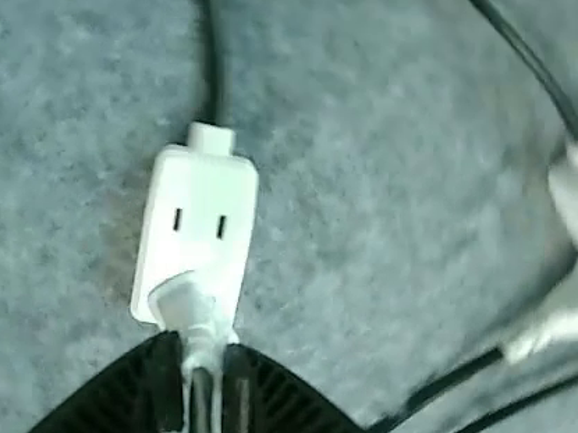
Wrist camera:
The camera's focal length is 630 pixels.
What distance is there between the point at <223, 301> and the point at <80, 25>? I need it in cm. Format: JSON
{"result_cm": 8.3}

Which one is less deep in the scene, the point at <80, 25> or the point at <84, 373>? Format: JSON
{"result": "point at <80, 25>"}

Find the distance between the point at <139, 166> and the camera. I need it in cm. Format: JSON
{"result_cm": 17.6}

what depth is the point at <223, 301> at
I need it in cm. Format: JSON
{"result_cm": 17.3}

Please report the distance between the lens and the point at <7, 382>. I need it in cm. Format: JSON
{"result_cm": 18.7}

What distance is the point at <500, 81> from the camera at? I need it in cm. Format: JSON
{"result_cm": 18.8}

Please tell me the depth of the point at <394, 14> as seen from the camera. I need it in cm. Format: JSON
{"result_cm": 17.8}

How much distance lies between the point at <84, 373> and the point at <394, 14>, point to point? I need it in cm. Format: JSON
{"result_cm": 14.0}

